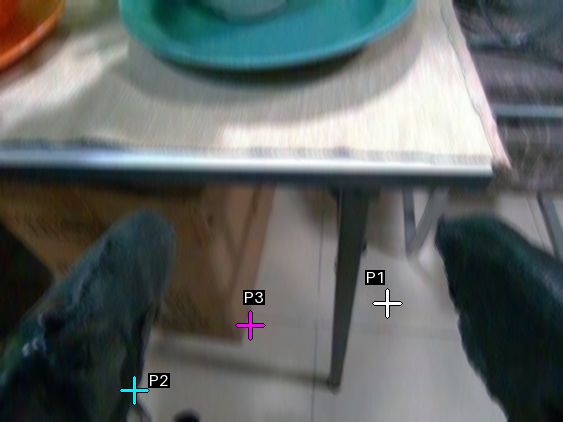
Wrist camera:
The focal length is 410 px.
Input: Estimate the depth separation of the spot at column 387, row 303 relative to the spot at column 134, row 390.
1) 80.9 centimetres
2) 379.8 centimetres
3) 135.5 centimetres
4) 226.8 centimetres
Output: 1) 80.9 centimetres
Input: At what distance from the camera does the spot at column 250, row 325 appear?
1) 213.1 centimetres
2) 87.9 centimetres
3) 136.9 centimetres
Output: 2) 87.9 centimetres
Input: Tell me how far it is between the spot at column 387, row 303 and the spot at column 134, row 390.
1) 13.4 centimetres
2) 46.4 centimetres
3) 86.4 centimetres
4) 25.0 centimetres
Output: 3) 86.4 centimetres
